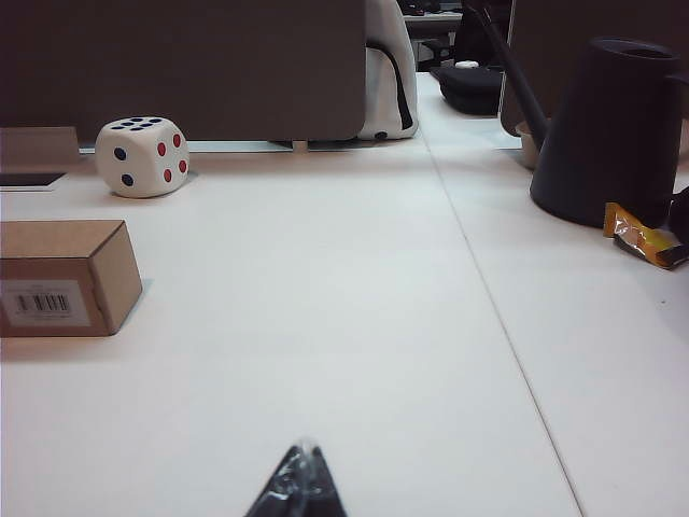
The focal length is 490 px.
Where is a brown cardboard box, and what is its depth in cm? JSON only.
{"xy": [70, 282], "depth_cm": 34.7}
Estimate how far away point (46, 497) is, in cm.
25.3
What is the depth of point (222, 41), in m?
0.67
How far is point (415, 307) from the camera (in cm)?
39.6
